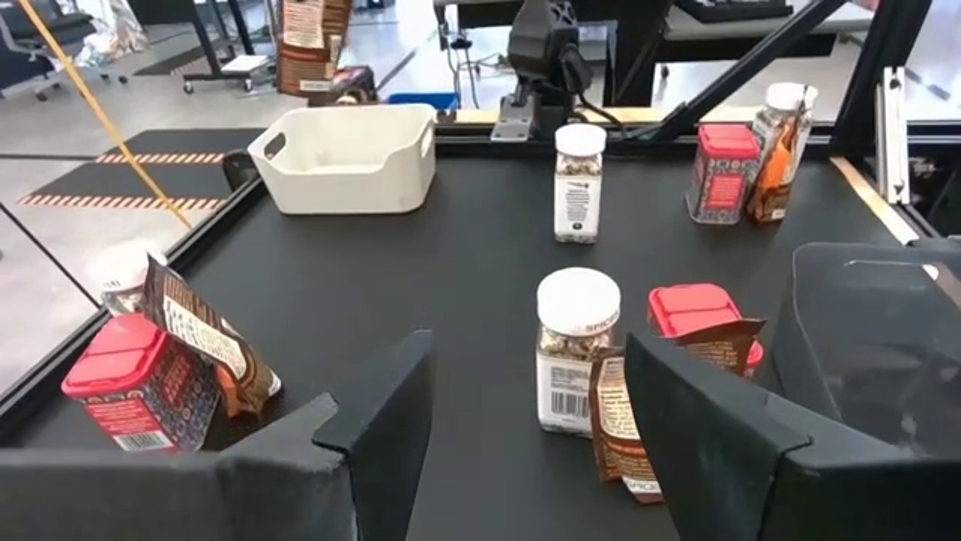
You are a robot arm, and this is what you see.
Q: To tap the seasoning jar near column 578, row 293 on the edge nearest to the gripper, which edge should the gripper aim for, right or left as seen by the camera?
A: left
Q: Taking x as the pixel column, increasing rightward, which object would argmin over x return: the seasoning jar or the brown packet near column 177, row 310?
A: the brown packet
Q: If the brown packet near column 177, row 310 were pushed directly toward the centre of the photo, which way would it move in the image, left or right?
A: right
